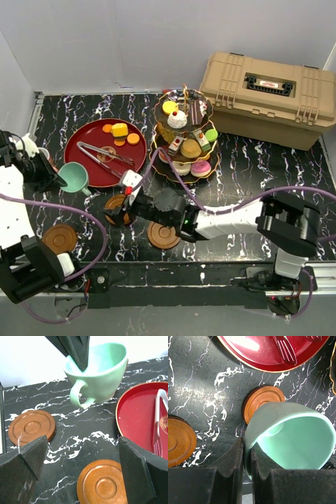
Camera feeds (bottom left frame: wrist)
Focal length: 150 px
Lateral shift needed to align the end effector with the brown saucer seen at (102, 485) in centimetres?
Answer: right: 3.3
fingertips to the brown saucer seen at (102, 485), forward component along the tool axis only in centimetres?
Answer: 0.7
